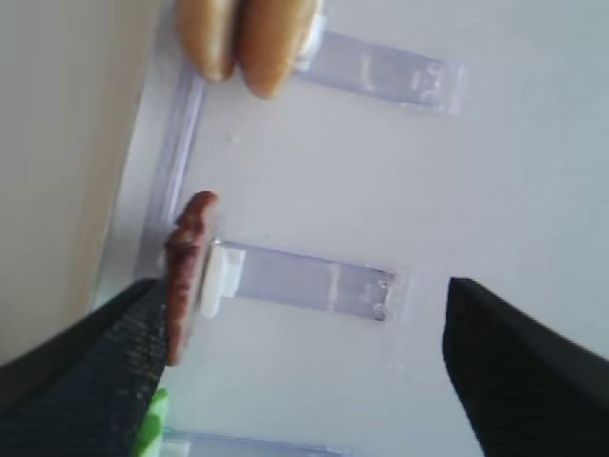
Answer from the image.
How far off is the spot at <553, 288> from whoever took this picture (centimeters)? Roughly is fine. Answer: Maybe 33cm.
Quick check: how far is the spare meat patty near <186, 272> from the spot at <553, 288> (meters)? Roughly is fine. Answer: approx 0.26m
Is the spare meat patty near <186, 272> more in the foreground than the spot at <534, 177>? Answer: yes
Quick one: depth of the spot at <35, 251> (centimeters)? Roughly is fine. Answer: The camera is 29cm from the spot at <35, 251>.
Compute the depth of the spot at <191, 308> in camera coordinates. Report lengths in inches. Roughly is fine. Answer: Around 9in.
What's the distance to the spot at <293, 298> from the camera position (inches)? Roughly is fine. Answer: Around 12in.
